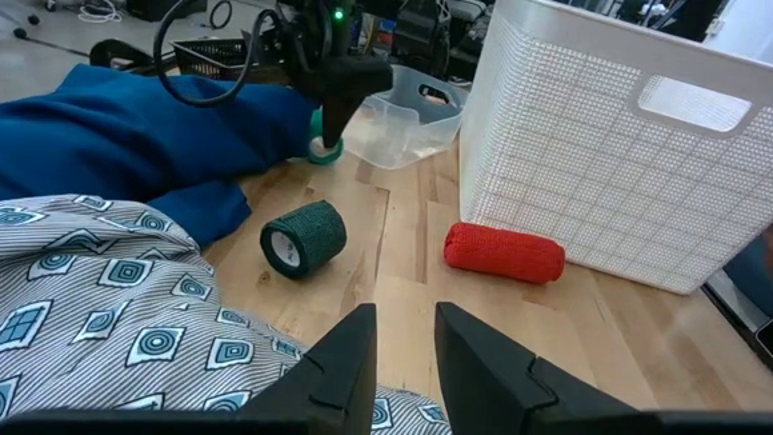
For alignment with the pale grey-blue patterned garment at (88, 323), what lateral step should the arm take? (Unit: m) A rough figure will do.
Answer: left 0.12
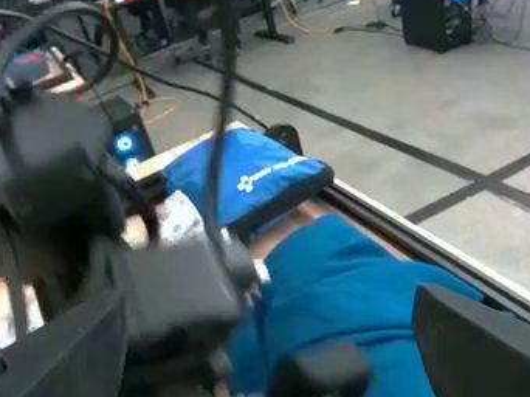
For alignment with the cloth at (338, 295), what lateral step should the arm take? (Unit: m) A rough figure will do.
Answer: right 0.07
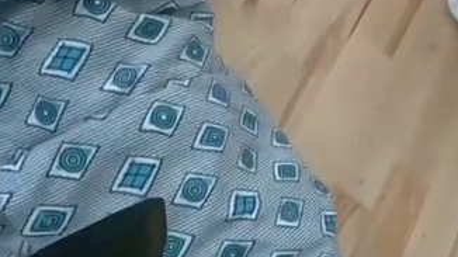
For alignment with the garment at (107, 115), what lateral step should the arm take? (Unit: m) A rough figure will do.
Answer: left 0.09
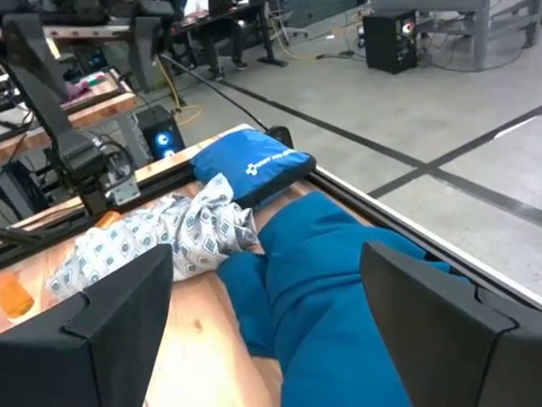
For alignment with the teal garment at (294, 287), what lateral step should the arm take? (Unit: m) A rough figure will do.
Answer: right 0.04
